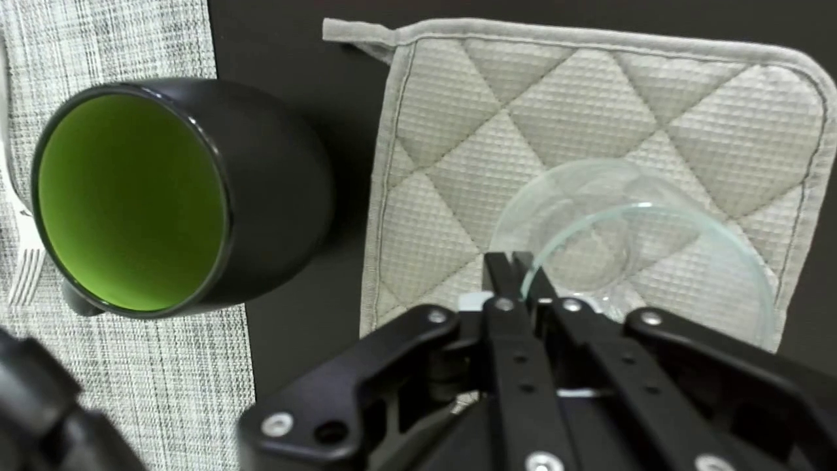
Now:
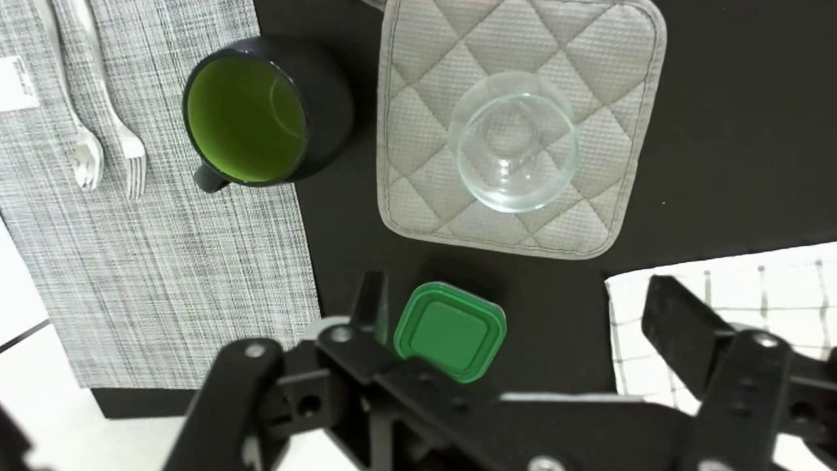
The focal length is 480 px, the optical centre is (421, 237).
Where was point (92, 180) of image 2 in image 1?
out of view
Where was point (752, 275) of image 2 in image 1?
out of view
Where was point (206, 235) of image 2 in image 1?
[114, 365]
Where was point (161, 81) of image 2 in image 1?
hidden
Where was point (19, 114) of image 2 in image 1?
out of view
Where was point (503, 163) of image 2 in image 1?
hidden
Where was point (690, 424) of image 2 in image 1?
on the gripper
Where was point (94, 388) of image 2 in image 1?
out of view
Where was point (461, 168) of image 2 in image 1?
hidden
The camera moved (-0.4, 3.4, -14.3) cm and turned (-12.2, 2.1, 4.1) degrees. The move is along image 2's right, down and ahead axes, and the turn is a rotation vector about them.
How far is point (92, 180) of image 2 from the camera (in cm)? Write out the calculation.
Same point in image 1: out of view, so can't triangulate
Depth by eye ~ 45.1 cm
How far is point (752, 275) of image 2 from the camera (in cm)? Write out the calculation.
Same point in image 1: out of view, so can't triangulate
Depth by eye ~ 39.9 cm
